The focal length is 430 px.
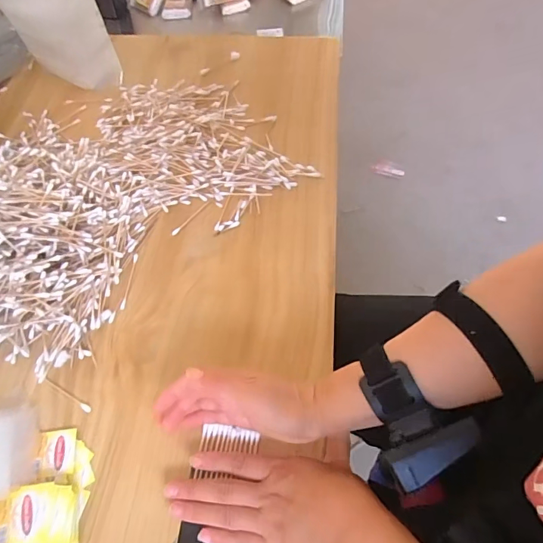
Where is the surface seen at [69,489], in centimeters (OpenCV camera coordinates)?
(-16.8, 18.1, 34.4)

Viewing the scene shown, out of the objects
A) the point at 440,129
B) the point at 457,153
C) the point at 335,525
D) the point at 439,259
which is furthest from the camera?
the point at 440,129

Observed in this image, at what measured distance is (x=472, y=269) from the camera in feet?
3.522

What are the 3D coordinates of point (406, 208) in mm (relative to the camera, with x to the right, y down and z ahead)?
(381, -178, 1268)

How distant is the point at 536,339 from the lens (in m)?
0.288

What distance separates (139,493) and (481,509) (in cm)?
26.3

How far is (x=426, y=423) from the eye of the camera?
1.033ft

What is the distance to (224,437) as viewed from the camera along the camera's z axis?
38.2 cm

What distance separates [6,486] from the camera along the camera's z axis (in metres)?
0.353

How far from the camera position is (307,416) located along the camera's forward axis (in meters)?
0.328

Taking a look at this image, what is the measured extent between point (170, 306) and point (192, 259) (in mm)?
65

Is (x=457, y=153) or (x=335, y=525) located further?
(x=457, y=153)

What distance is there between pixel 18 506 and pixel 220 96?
568mm

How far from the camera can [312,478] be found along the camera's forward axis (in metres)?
0.324

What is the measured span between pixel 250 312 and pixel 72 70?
506mm

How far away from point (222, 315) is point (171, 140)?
0.277m

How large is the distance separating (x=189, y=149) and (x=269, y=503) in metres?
0.438

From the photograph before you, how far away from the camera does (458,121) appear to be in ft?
5.287

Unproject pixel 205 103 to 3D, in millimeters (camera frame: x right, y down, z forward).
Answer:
(-99, -250, 635)

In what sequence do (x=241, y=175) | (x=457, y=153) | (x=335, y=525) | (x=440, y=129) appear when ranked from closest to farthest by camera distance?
1. (x=335, y=525)
2. (x=241, y=175)
3. (x=457, y=153)
4. (x=440, y=129)

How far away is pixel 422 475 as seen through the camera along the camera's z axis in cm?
30.8

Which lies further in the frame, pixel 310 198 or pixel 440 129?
pixel 440 129

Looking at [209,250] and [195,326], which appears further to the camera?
[209,250]
